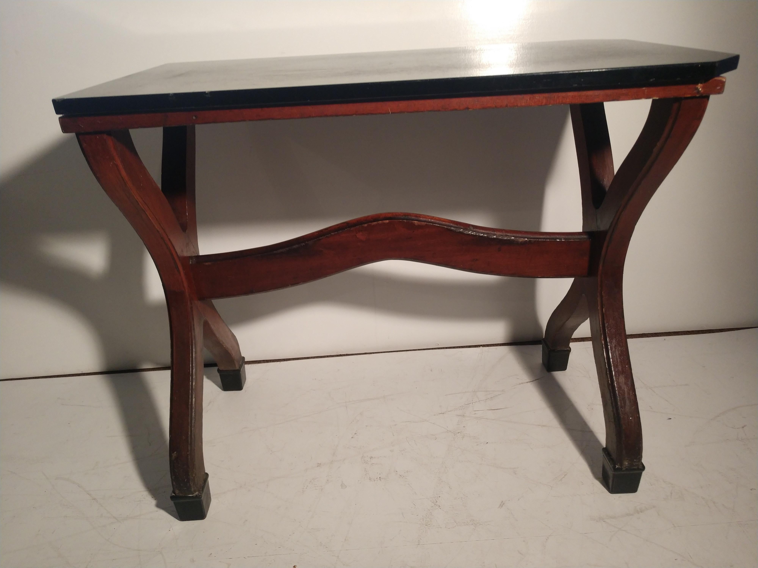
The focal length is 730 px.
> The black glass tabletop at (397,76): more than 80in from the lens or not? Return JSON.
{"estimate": false}
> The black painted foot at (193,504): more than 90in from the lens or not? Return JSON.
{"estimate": false}
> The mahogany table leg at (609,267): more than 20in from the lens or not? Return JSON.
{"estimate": true}
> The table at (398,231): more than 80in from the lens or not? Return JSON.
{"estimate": false}
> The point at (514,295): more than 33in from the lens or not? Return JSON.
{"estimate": true}
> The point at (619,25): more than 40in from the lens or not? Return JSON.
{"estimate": true}
